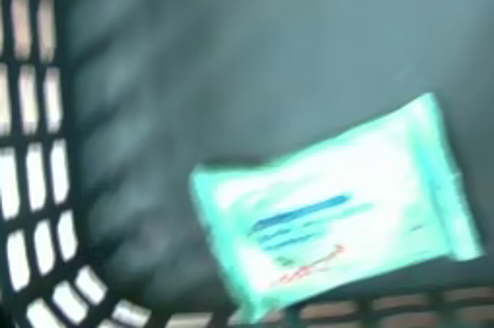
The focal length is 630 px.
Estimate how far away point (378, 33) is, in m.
0.338
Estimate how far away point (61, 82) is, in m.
0.317
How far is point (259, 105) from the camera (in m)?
0.337
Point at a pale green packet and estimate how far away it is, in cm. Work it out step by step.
Location: (347, 212)
Opposite edges: (214, 251), (457, 173)
Size in pixels = sqrt((457 - 214)^2 + (251 - 173)^2) = 255 px
Physical size ≈ 12.9 cm
Distance from the camera = focal length * physical size / size in pixels = 630 * 12.9 / 255 = 31.9 cm
